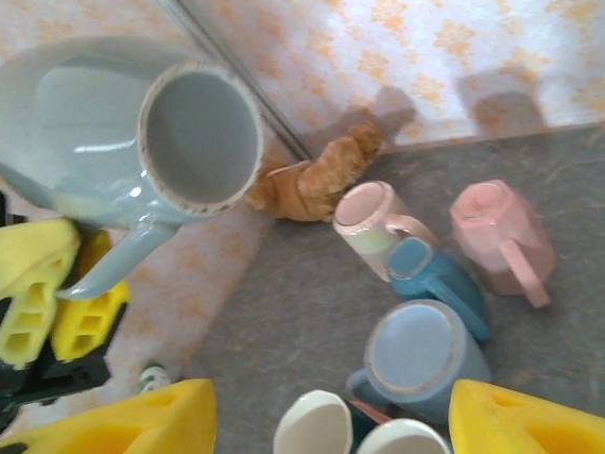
I need the distance between the fingertips and the blue mug at [420, 272]. About 32.5 centimeters.
Should you shift left or right to be lined up with the handle at [534, 289]? From what I can see, right.
Estimate how much forward motion is left before the fingertips draw level with the handle at [534, 289]. Approximately 25.8 centimeters.
